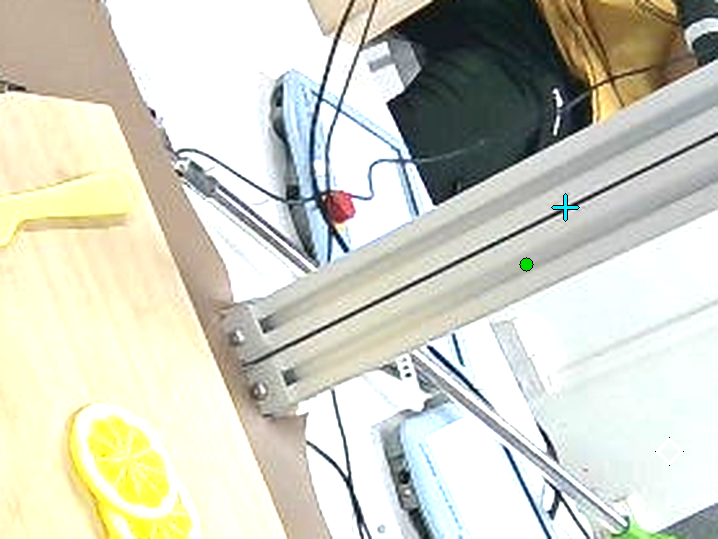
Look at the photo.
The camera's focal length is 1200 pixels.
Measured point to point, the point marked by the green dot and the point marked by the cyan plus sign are 34 mm apart.
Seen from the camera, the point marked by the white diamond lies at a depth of 2534 mm.
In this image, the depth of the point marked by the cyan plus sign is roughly 595 mm.
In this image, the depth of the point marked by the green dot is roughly 605 mm.
